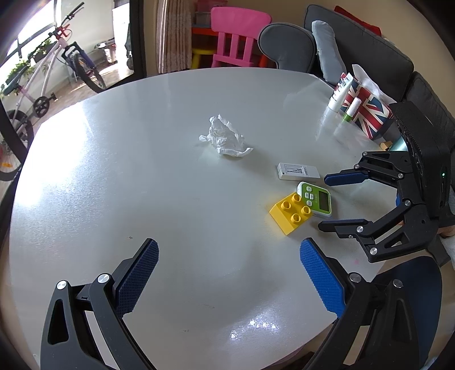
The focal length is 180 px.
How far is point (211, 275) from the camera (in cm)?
14.2
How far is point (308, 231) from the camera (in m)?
0.175
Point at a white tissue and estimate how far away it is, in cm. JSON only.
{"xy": [223, 136], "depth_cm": 19.3}
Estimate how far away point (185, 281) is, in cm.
13.6
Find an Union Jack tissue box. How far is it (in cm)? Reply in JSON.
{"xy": [368, 117], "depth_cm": 29.0}
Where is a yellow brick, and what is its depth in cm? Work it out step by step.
Position in the image: (291, 211)
Edge pixels: (281, 200), (300, 225)
Span in the image = sqrt((300 - 281)^2 + (225 - 200)^2) = 31 px
True span ≈ 3.0 cm
Depth = focal length * true span / span in the image = 180 * 3.0 / 31 = 17.4 cm
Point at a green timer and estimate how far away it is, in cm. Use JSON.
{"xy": [316, 197], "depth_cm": 18.9}
